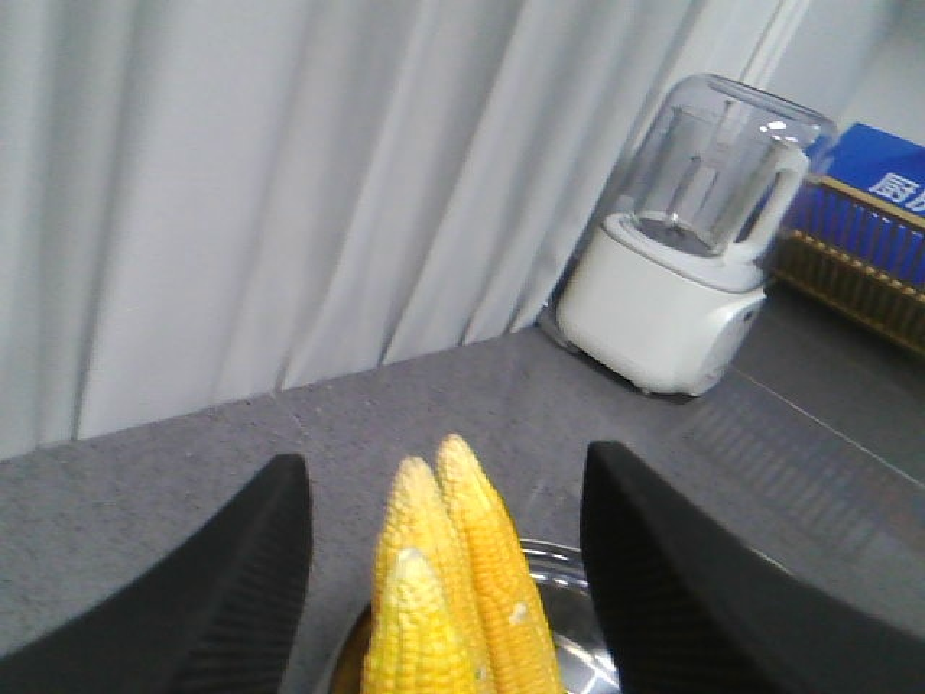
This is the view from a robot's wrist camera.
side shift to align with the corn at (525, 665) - 1.5 inches right
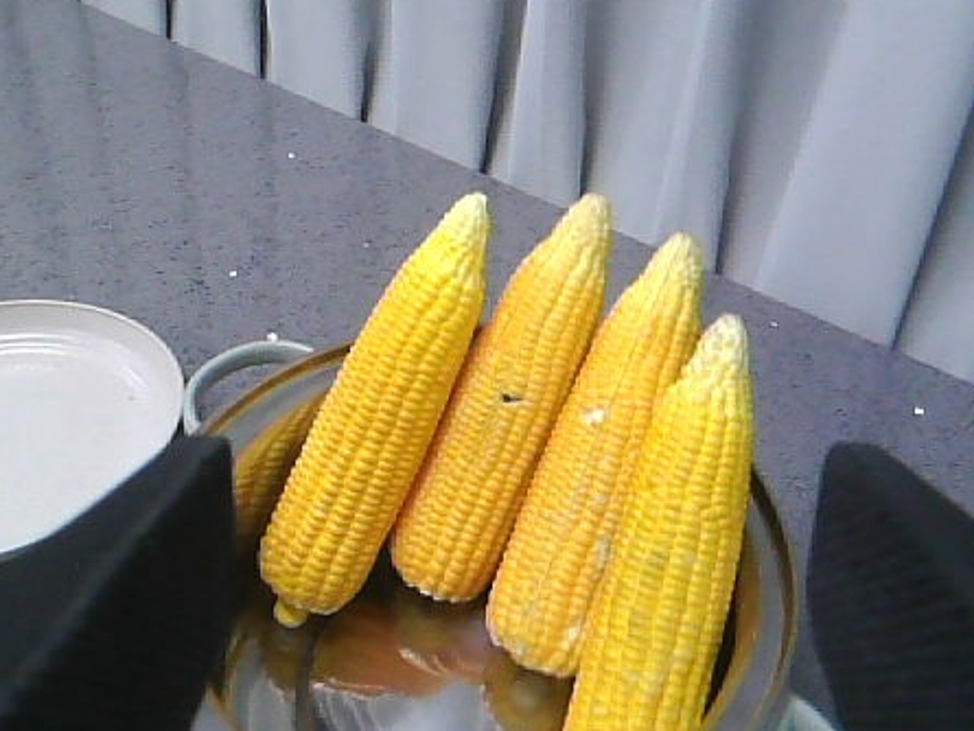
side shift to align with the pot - 3.0 inches left
